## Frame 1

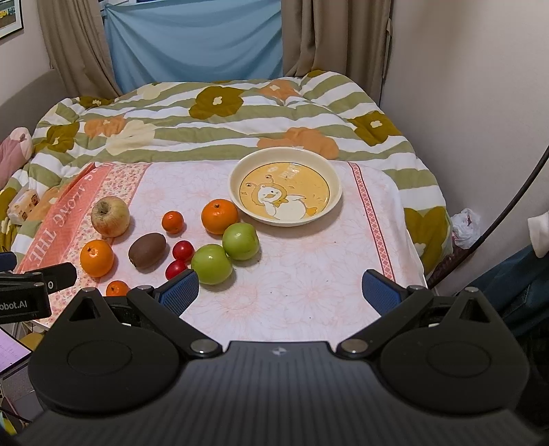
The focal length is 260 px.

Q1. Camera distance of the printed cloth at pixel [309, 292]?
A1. 33.9 cm.

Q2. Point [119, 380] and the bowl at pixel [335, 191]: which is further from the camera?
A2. I'd go with the bowl at pixel [335, 191].

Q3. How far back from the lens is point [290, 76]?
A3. That's 134.3 cm.

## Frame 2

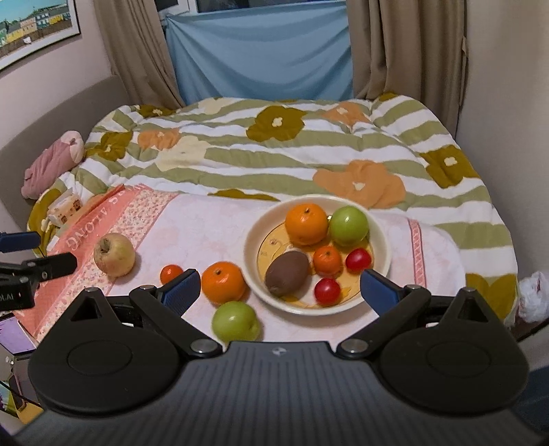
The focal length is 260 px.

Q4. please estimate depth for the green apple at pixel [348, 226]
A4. About 33.0 cm from the camera.

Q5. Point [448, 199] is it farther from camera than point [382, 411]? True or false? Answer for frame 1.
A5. True

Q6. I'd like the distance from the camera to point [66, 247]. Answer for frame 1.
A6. The camera is 36.5 cm from point [66, 247].

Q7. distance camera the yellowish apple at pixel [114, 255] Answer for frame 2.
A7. 32.9 cm.

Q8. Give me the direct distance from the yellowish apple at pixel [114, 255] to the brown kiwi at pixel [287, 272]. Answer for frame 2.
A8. The distance is about 26.1 cm.

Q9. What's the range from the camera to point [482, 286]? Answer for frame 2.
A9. That's 43.9 cm.

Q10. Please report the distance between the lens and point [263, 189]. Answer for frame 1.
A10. It's about 46.8 cm away.

